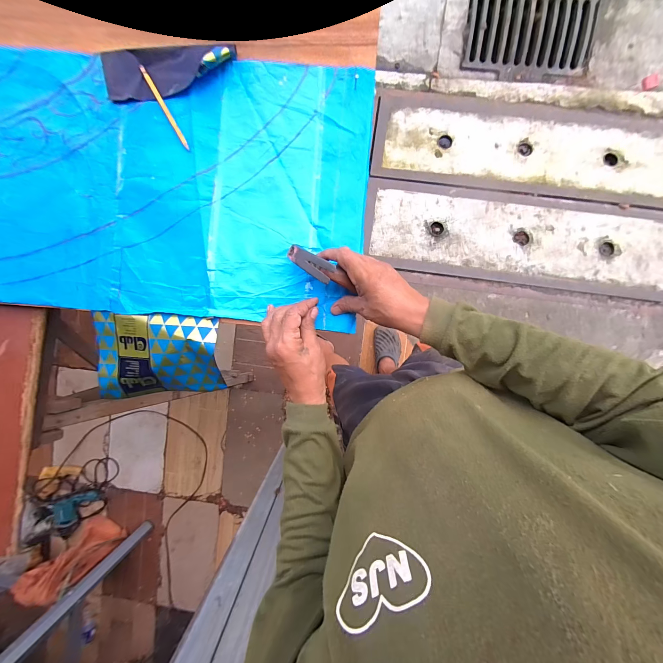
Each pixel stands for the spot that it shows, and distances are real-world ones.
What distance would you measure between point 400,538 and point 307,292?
327mm

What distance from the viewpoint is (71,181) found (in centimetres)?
44.5

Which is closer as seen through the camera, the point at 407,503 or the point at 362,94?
the point at 407,503

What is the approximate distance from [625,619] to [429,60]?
2.00 meters

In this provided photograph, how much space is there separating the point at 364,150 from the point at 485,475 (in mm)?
453

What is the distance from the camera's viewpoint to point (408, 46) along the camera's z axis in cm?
140.4

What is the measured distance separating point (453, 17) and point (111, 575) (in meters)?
3.19

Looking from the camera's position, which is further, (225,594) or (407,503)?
(225,594)

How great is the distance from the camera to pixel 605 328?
1269 millimetres

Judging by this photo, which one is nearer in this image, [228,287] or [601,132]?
[228,287]

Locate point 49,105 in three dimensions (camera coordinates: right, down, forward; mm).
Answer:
(-448, -358, 443)

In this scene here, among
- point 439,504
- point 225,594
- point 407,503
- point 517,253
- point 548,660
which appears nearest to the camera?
point 548,660

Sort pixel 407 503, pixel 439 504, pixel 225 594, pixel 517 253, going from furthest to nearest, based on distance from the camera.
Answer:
1. pixel 517 253
2. pixel 225 594
3. pixel 407 503
4. pixel 439 504

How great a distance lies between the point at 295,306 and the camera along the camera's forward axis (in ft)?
1.27

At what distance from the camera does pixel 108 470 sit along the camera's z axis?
56.11 inches

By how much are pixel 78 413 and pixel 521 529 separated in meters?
0.82

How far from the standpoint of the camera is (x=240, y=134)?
1.434 ft

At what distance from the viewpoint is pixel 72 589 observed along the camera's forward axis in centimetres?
111.0

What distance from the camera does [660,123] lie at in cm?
131.8

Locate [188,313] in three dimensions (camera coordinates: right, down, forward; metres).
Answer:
(-0.226, -0.028, 0.441)

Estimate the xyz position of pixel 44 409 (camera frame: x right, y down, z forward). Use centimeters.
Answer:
(-59.0, 16.1, 57.3)

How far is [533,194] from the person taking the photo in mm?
1321

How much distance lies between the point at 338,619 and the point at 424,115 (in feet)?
5.80
